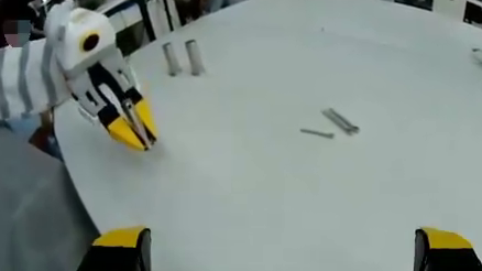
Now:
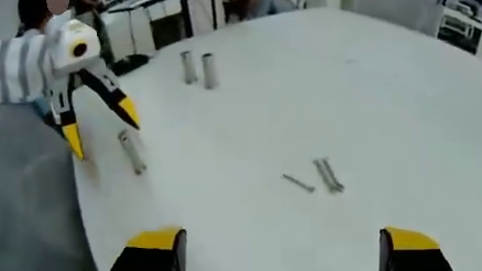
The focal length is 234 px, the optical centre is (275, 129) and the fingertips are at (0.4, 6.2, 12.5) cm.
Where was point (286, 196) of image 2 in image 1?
[310, 146]
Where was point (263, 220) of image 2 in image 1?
[298, 171]
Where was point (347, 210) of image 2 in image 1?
[367, 149]
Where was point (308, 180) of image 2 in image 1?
[325, 128]
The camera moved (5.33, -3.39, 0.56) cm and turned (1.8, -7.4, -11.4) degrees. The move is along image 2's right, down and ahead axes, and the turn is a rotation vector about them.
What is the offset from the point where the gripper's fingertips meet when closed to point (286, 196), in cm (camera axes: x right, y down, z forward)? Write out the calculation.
Same point in image 1: (310, 146)
Lens distortion: small
Corrected for the turn = (310, 146) rotated by (-1.8, 7.4, 11.4) degrees = (337, 164)
Parallax in x = 337 - 286 = 51 px
Pixels from centre = 337 - 275 = 62 px
Depth = (focal length * move right - pixels from centre * move ahead) / parallax = (234 * 5.33 - 62 * 0.56) / 51 = (1247.22 - 34.72) / 51 = 1212.5 / 51 = 23.8 cm
Right of the camera ~ 1.1 cm
Down from the camera ~ 7.1 cm
Offset = (right, down, depth) - fingertips = (1.1, 7.1, 23.8) - (0.4, 6.2, 12.5) = (0.7, 0.9, 11.3) cm
Would the fingertips close on that exact spot? no
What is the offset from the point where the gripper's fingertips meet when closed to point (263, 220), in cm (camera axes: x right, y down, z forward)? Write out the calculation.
Same point in image 1: (298, 171)
Lens distortion: small
Corrected for the turn = (298, 171) rotated by (-1.8, 7.4, 11.4) degrees = (319, 186)
Parallax in x = 319 - 263 = 56 px
Pixels from centre = 319 - 275 = 44 px
Depth = (focal length * move right - pixels from centre * move ahead) / parallax = (234 * 5.33 - 44 * 0.56) / 56 = (1247.22 - 24.64) / 56 = 1222.58 / 56 = 21.8 cm
Right of the camera ~ -1.2 cm
Down from the camera ~ 9.0 cm
Offset = (right, down, depth) - fingertips = (-1.2, 9.0, 21.8) - (0.4, 6.2, 12.5) = (-1.6, 2.8, 9.3) cm
Would the fingertips close on that exact spot? no
